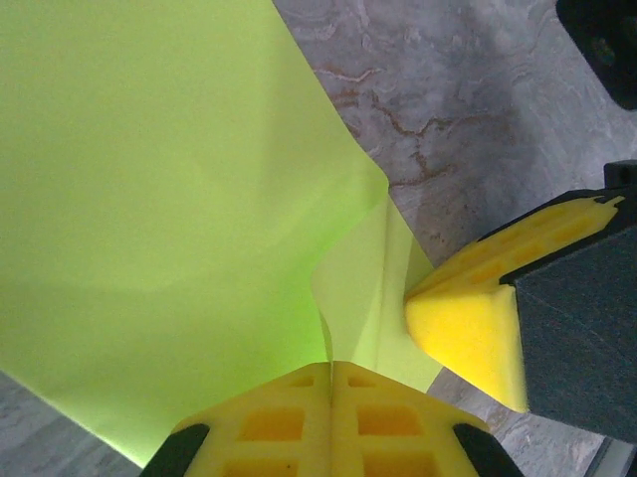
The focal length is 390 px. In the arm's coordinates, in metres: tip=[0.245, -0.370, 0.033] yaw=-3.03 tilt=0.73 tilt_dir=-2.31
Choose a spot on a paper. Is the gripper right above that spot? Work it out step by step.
Paper: pixel (184, 173)
Spot straight below the gripper: (295, 368)
Gap right in the image ≈ -0.031 m
Gap up in the image ≈ 0.050 m
Image right, in the arm's axes = (cos(yaw), sin(yaw)) = (cos(-3.03), sin(-3.03)) = (-0.994, -0.111)
Image up, in the arm's axes = (-sin(yaw), cos(yaw)) = (0.111, -0.994)
Move = gap right · image right + gap up · image up = -0.031 · (-0.994, -0.111) + 0.050 · (0.111, -0.994) = (0.036, -0.046) m
New position = tip + move = (0.245, -0.370) + (0.036, -0.046) = (0.281, -0.416) m
Distance to move = √(0.036² + (-0.046)²) = 0.058 m
Lined up (within 0.02 m)? 0.058 ≥ 0.02, so no
